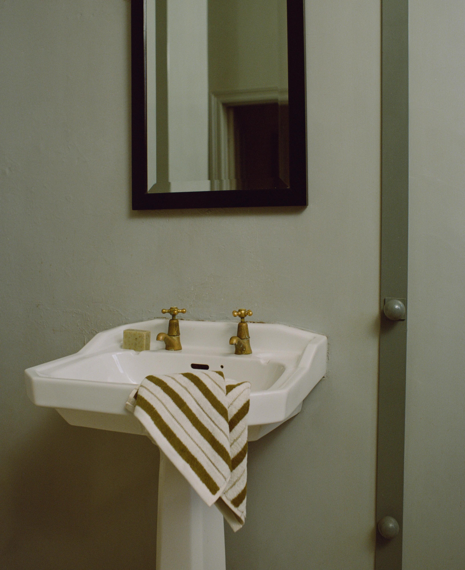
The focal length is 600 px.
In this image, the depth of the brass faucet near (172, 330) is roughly 4.7 ft.
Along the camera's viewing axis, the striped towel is 3.3 ft out.
